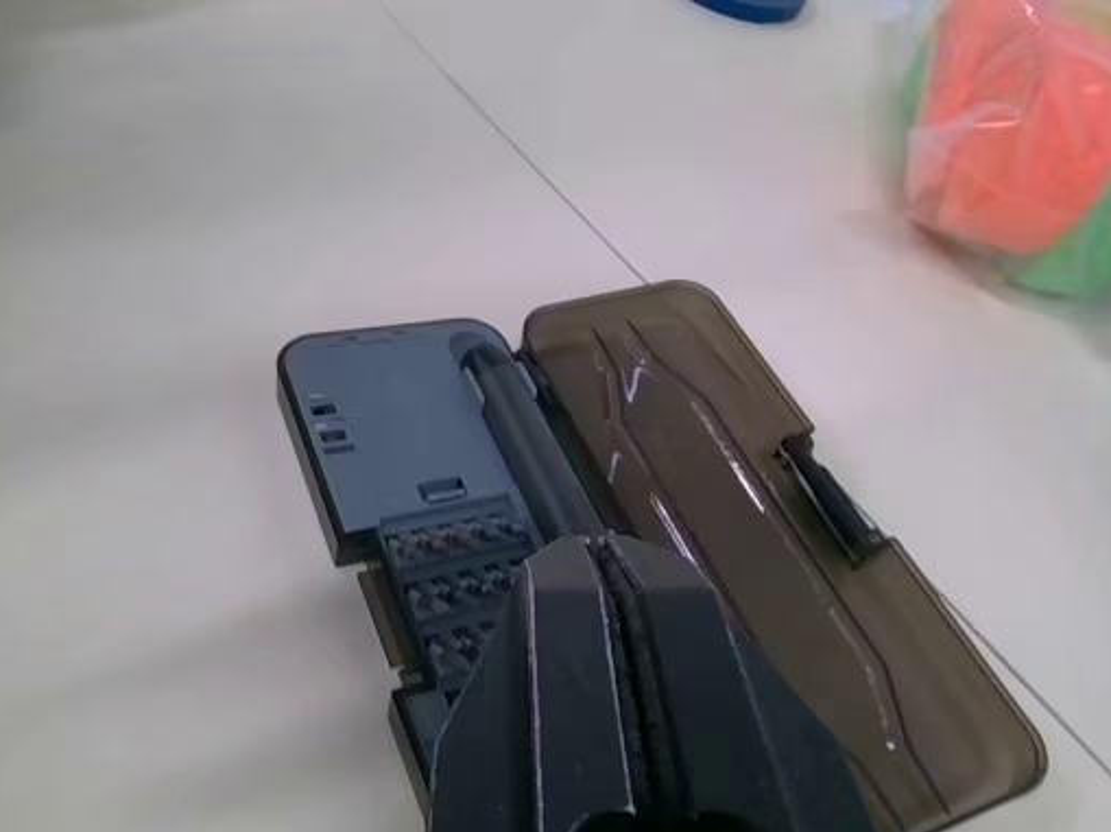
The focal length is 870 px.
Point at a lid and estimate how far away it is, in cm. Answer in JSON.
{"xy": [686, 424], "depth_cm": 26.7}
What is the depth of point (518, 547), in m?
0.226
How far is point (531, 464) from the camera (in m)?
0.237
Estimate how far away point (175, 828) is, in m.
0.198
